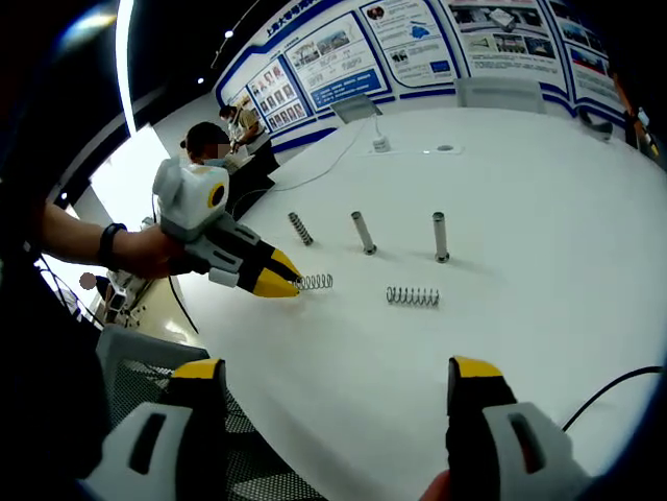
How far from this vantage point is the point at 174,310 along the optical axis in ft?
6.541

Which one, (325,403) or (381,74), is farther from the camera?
(381,74)

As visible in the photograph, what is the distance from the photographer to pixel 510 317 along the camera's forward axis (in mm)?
144

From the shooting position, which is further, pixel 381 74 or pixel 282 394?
pixel 381 74

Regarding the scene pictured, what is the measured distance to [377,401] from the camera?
0.148m

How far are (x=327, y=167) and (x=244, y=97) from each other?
3729 mm

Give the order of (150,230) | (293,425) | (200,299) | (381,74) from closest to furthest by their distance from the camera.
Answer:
1. (293,425)
2. (150,230)
3. (200,299)
4. (381,74)

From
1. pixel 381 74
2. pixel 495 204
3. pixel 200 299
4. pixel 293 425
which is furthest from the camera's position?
pixel 381 74

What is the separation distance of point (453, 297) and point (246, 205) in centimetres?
61.7

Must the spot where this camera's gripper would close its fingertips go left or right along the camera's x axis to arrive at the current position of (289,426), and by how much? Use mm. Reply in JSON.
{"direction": "left", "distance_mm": 48}

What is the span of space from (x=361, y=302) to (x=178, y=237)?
0.668 feet

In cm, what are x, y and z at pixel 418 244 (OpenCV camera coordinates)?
(9.8, -1.6, 25.3)

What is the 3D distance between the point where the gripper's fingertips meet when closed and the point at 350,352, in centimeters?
7.1

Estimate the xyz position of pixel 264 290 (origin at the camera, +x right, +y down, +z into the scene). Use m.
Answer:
(-0.077, 0.034, 0.218)

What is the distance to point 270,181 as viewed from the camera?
0.686 m

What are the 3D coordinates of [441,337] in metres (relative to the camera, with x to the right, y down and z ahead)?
(0.089, 0.068, 0.165)

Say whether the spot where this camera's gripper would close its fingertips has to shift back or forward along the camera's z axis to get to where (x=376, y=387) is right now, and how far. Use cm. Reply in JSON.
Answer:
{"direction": "forward", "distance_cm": 3.2}

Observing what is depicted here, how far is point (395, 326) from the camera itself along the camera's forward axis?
0.193 m

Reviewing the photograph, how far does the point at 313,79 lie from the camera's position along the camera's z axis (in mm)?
2044

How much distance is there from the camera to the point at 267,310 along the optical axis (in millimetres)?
274

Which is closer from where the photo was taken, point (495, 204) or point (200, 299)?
point (495, 204)

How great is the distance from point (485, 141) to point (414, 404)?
1.828ft

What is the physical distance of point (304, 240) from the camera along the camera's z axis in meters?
0.339

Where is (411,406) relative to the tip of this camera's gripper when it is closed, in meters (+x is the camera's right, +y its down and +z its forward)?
(0.052, 0.052, 0.009)

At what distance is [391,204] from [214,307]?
346 mm

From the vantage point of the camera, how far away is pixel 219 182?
185 millimetres

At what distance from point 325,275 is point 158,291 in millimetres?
3761
